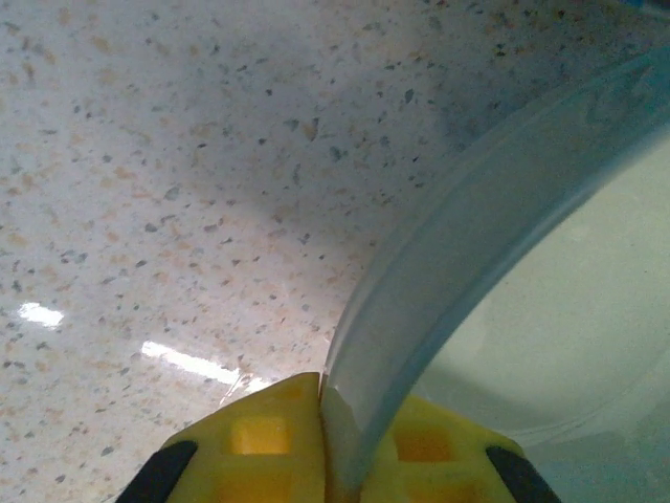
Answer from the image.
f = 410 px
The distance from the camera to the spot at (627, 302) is 0.13 m.
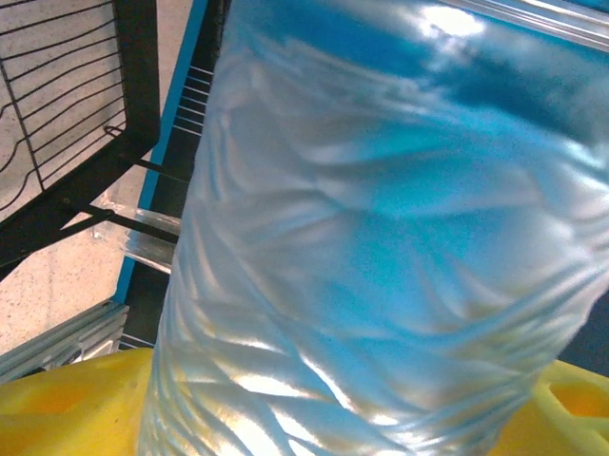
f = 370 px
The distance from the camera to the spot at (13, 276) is 0.42 m.
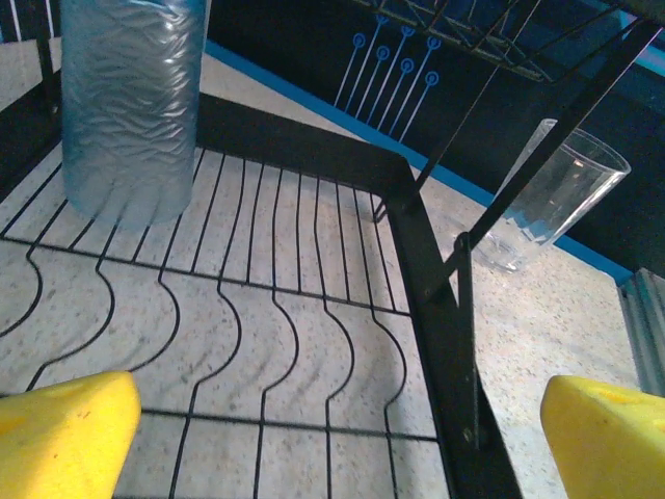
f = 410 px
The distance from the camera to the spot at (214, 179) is 0.37 m.
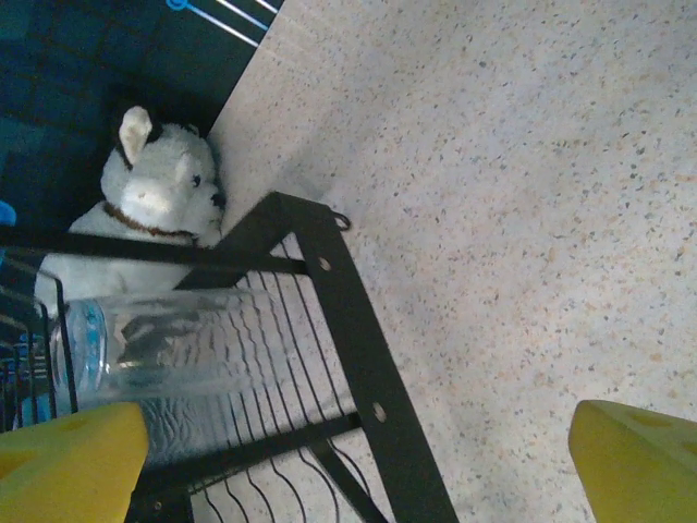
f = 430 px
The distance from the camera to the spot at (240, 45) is 0.42 m.
